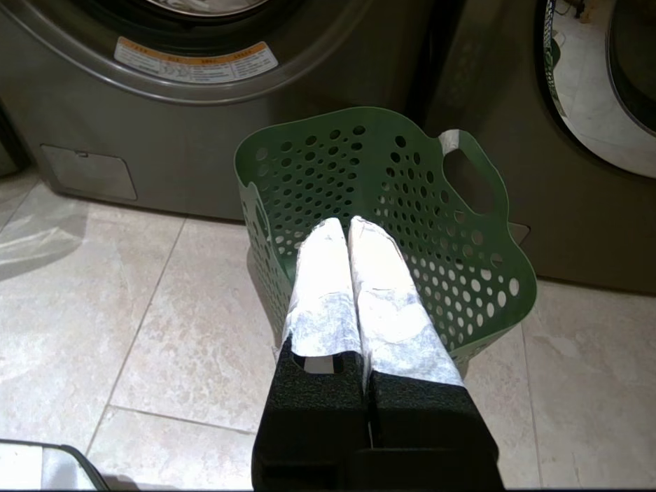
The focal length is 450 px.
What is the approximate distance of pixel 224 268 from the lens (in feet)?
2.826

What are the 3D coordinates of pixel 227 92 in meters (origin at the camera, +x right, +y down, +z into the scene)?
(-0.150, -0.229, 0.666)

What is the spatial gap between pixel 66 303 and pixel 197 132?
1.268 feet

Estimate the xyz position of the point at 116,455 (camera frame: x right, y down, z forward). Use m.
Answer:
(-0.311, 0.308, 0.645)

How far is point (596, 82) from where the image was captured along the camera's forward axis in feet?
1.835

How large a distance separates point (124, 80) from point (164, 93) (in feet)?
0.204

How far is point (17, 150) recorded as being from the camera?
2.984ft

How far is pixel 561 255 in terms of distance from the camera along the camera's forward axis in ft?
2.716

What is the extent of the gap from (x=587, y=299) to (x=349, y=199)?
50.7cm

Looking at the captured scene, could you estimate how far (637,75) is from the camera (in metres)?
0.556

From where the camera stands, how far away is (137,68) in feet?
2.188

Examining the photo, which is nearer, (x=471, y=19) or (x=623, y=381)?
(x=471, y=19)

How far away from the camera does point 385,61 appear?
0.613m

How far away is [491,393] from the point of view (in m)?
0.752

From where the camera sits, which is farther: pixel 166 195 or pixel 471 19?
pixel 166 195

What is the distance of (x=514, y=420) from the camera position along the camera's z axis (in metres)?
0.729

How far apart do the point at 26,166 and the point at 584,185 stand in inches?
42.37

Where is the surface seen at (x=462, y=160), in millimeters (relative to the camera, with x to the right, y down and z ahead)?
(180, -115, 618)

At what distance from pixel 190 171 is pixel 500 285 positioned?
0.550 metres

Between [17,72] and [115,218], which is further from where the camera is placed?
[115,218]

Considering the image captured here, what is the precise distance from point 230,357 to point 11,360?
1.164 feet
